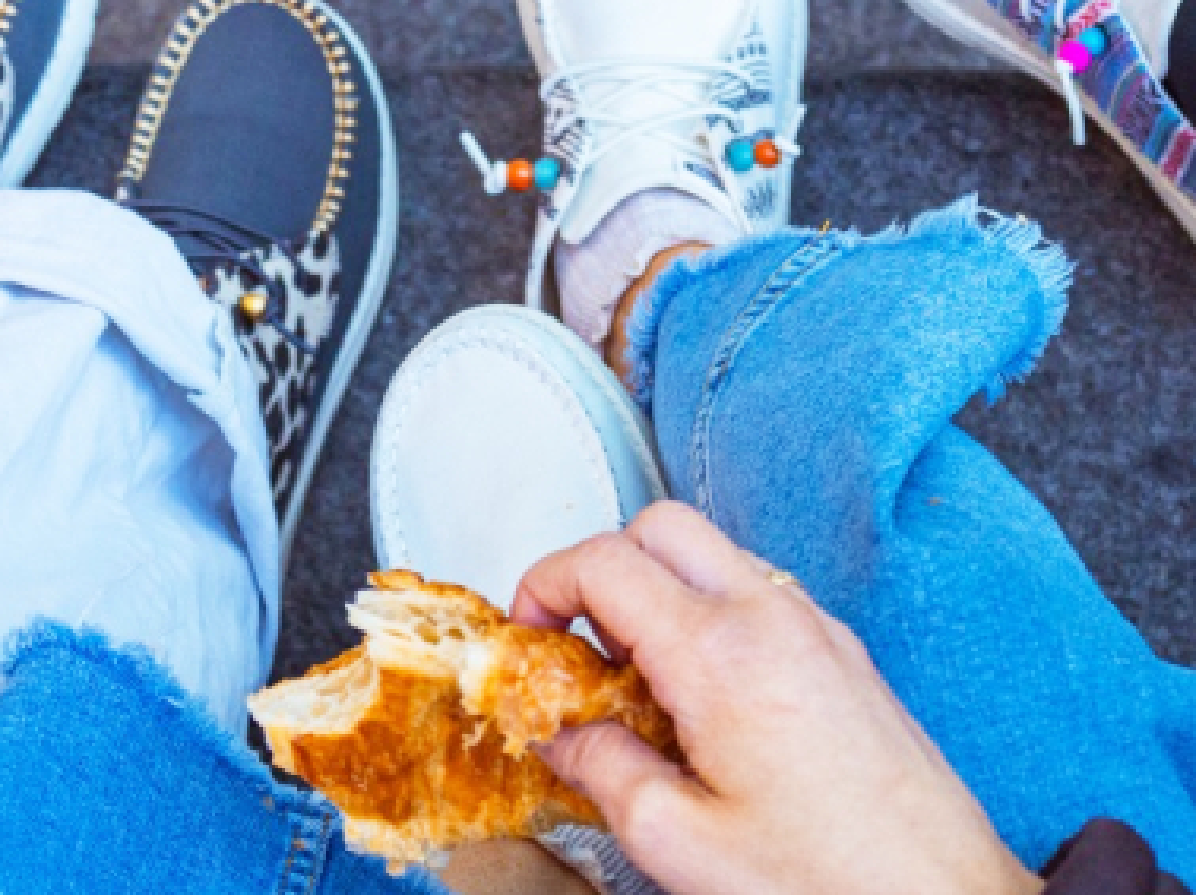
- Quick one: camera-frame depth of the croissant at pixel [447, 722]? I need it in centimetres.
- 46.8 cm.
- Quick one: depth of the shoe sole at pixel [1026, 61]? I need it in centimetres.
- 77.1 cm.
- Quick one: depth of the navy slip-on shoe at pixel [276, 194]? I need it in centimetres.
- 74.6 cm.
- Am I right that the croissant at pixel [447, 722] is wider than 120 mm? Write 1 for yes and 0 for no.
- 0
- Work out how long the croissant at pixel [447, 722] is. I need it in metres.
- 0.092 m.
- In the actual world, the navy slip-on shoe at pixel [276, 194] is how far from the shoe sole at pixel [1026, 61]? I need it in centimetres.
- 28.8 cm.
